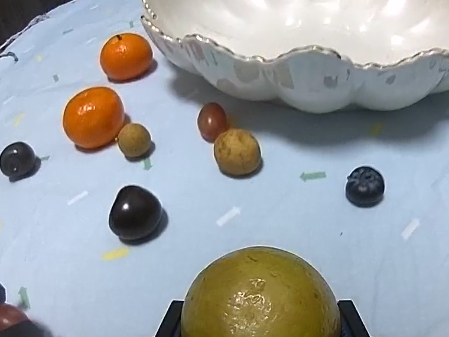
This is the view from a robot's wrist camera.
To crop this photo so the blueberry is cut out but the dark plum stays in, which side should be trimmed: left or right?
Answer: right
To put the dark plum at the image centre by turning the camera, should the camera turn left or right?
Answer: left
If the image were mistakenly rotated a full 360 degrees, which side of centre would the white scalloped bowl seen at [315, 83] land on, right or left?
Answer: right
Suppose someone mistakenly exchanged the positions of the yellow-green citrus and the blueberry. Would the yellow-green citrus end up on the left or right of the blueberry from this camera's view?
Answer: right
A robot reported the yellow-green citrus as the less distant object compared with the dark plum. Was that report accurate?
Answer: yes
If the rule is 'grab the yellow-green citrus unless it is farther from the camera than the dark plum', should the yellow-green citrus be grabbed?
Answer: yes
